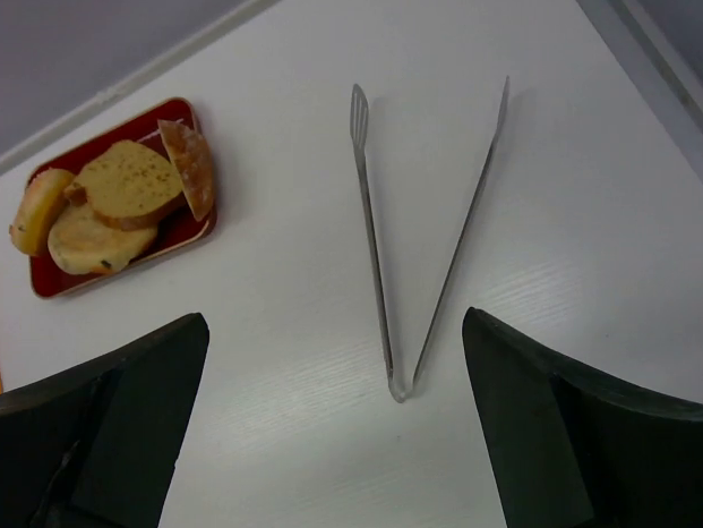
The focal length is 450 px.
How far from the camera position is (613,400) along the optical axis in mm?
74

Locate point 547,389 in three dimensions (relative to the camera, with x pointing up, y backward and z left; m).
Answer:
(-0.024, -0.086, -0.038)

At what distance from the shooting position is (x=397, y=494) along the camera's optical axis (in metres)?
0.35

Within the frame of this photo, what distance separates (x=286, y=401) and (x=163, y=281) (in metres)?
0.18

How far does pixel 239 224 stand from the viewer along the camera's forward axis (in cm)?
44.0

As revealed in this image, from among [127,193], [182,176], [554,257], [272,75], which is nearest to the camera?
[554,257]

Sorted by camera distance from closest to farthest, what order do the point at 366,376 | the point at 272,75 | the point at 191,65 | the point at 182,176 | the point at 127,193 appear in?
the point at 366,376 < the point at 182,176 < the point at 127,193 < the point at 272,75 < the point at 191,65

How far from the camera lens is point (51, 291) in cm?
47.7

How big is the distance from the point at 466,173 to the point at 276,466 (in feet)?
0.97

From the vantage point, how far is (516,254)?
35.6cm

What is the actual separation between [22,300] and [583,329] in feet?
1.90

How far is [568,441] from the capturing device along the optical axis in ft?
0.26

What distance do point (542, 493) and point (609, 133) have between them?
0.35 meters

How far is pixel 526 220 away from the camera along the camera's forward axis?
1.179 ft

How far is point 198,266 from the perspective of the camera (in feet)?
1.46

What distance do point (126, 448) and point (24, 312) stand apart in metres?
0.52

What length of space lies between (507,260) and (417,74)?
0.19 metres

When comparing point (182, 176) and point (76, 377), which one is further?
point (182, 176)

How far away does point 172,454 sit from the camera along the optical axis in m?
0.12

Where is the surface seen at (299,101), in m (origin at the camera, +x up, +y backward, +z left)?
(0.164, -0.450, 0.052)

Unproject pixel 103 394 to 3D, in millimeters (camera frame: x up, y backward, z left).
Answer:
(-26, -88, 49)

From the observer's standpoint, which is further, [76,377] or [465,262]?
[465,262]

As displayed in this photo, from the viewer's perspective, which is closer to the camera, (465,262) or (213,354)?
(465,262)
